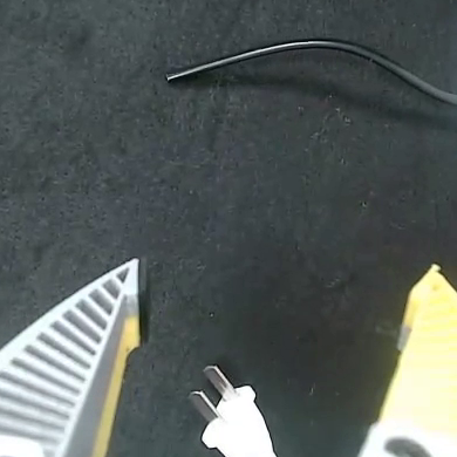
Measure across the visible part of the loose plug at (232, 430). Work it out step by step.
Physical size ≈ 2.4 cm
Opposite edges: (202, 443), (263, 418)
Size in pixels = √((263 − 202)² + (443 − 418)²) = 66 px
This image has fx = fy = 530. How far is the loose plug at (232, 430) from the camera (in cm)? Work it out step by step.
Distance = focal length × physical size ÷ size in pixels = 530 × 2.4 ÷ 66 = 19.3 cm
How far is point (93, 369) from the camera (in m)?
0.095
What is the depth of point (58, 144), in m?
0.207
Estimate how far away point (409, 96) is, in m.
0.225
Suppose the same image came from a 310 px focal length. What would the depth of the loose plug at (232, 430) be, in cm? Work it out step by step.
Distance = focal length × physical size ÷ size in pixels = 310 × 2.4 ÷ 66 = 11.3 cm
